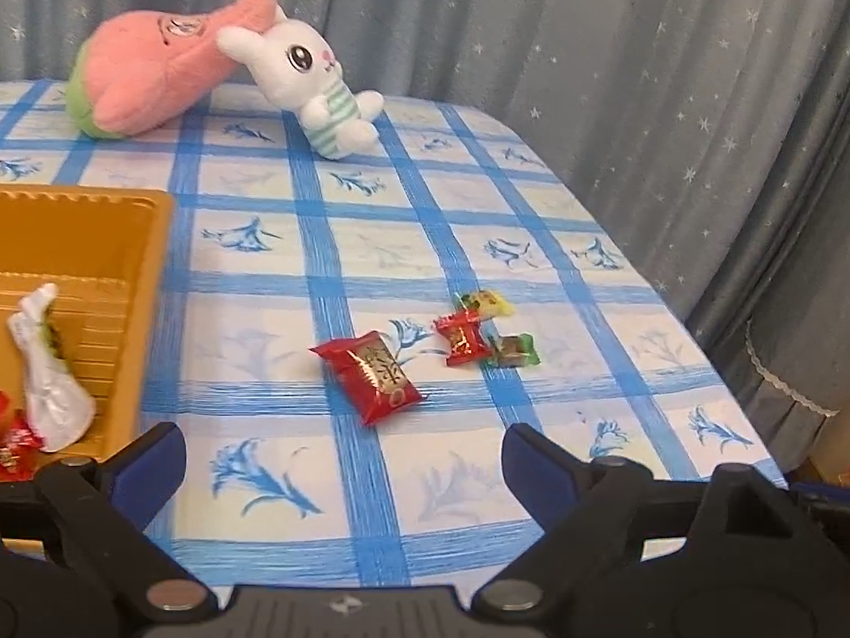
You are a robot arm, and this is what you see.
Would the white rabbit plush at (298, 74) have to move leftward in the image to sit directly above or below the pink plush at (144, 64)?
yes
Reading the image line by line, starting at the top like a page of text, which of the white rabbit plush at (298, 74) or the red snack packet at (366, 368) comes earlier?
the white rabbit plush
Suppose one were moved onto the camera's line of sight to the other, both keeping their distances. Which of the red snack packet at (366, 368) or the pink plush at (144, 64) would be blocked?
the pink plush
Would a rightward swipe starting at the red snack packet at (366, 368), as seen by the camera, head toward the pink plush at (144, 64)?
no
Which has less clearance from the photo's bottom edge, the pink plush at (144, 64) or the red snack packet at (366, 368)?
the red snack packet
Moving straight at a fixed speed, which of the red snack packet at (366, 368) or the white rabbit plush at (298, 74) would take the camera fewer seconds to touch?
the red snack packet
